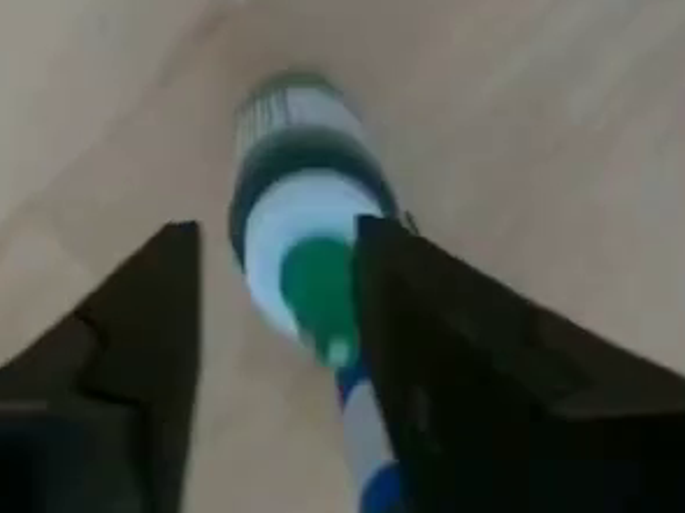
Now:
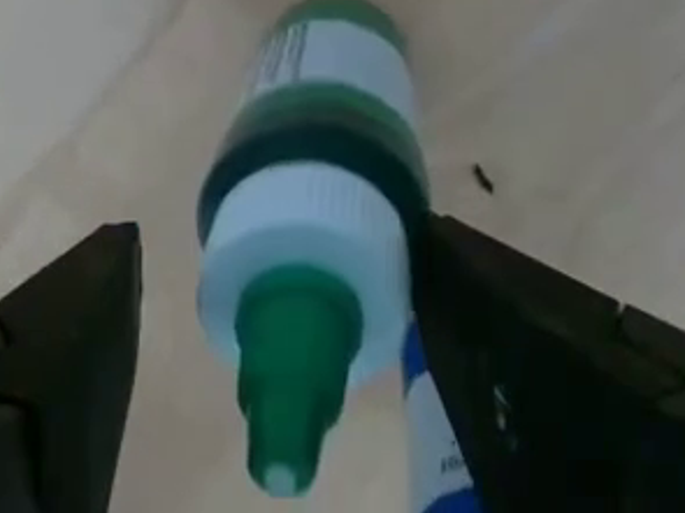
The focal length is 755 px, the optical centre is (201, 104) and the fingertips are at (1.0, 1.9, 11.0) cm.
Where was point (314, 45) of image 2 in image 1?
[296, 104]
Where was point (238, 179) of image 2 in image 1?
[259, 195]
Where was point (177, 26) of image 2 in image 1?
[173, 85]
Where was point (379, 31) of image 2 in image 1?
[342, 101]
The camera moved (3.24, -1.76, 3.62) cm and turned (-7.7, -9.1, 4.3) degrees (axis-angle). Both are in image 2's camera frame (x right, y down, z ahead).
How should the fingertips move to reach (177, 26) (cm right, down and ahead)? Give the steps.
In image 1: (173, 85)
Lens distortion: small
Corrected for the turn = (173, 85) rotated by (7.7, 9.1, -4.3) degrees = (289, -20)
Shift in x = 289 − 177 = 112 px
Pixels from centre = 289 − 201 = 88 px
Depth = (focal length × move right − pixels from centre × move ahead) / shift = (755 × 3.24 − 88 × 3.62) / 112 = (2446.2 − 318.56) / 112 = 2127.64 / 112 = 19.0 cm
Right of the camera = (x − centre x) × depth / focal length = (177 − 201) × 19.0 / 755 = -0.6 cm
Down from the camera = (y − centre y) × depth / focal length = (26 − 104) × 19.0 / 755 = -2.0 cm
From the fingertips = (right, down, depth) − fingertips = (-0.6, -2.0, 19.0) − (1.0, 1.9, 11.0) = (-1.6, -3.9, 8.0) cm
Between the fingers? no
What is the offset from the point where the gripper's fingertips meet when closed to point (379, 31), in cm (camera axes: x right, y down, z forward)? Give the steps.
In image 1: (342, 101)
Lens distortion: small
Corrected for the turn = (342, 101) rotated by (7.7, 9.1, -4.3) degrees = (469, -20)
Shift in x = 469 − 379 = 90 px
Pixels from centre = 469 − 201 = 268 px
Depth = (focal length × move right − pixels from centre × move ahead) / shift = (755 × 3.24 − 268 × 3.62) / 90 = (2446.2 − 970.16) / 90 = 1476.04 / 90 = 16.4 cm
Right of the camera = (x − centre x) × depth / focal length = (379 − 201) × 16.4 / 755 = 3.9 cm
Down from the camera = (y − centre y) × depth / focal length = (31 − 104) × 16.4 / 755 = -1.6 cm
From the fingertips = (right, down, depth) − fingertips = (3.9, -1.6, 16.4) − (1.0, 1.9, 11.0) = (2.9, -3.5, 5.4) cm
Between the fingers? no
